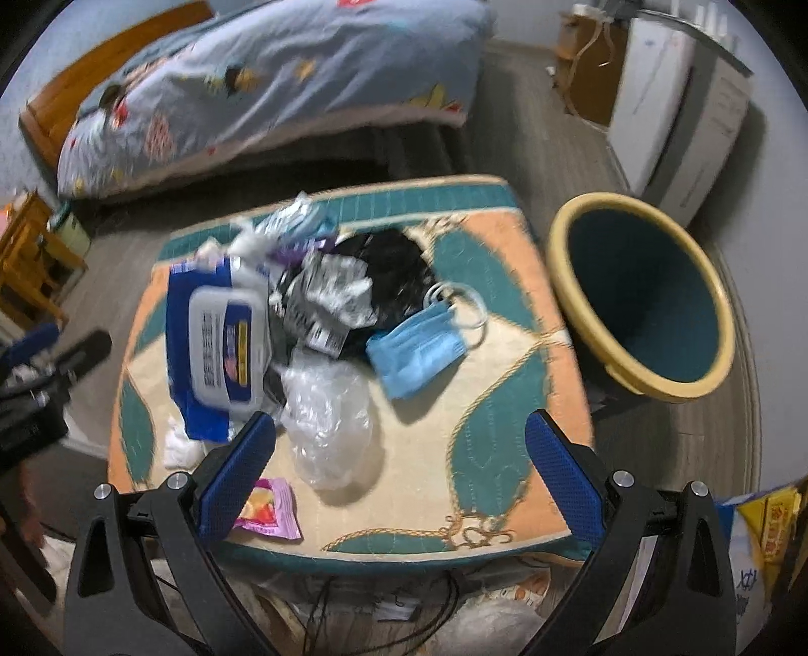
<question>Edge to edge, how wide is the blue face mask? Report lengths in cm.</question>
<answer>about 4.6cm</answer>
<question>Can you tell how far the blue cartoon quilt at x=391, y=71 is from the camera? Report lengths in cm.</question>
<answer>about 31.5cm</answer>
